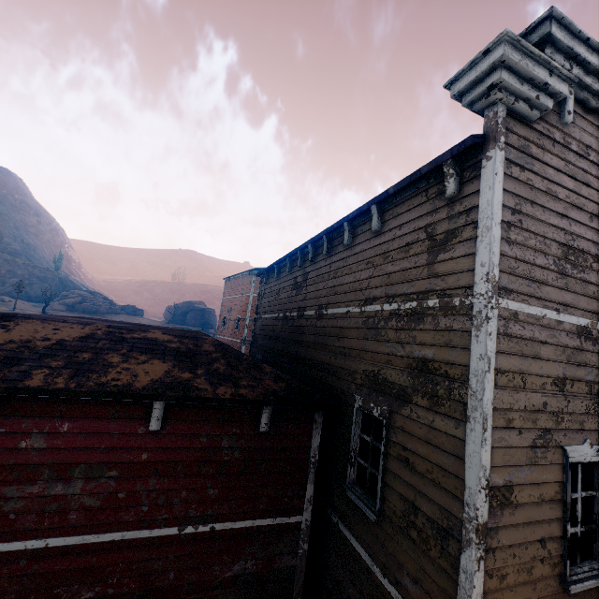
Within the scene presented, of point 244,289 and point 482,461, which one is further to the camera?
point 244,289

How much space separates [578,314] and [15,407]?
8.00 meters

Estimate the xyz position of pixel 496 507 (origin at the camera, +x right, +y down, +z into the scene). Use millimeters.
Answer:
(2234, 2362, 3396)

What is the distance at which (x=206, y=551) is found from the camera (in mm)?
4898

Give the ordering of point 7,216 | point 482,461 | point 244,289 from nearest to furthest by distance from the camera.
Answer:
1. point 482,461
2. point 244,289
3. point 7,216

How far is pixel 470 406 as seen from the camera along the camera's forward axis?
3508 mm

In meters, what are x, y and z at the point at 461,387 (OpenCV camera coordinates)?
(1.99, 1.08, 3.66)

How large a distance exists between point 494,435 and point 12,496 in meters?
6.28

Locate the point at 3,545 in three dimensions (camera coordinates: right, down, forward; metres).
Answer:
(-3.96, 3.28, 4.00)

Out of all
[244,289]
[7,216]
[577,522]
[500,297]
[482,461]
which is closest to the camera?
[482,461]

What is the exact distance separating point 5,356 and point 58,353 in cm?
63

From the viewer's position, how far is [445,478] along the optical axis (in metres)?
3.68

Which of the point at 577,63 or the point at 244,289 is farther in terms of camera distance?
the point at 244,289

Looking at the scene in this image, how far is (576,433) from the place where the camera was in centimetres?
402

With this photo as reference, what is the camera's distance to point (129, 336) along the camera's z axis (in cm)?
611

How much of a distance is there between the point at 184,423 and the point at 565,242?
20.9 ft

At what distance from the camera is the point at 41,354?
4.80 meters

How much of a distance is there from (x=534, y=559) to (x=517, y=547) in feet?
1.11

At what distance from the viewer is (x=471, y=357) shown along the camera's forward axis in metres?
3.60

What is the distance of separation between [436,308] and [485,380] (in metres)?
1.16

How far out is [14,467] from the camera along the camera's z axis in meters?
4.11

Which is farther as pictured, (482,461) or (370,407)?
(370,407)

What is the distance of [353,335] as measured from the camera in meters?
6.15
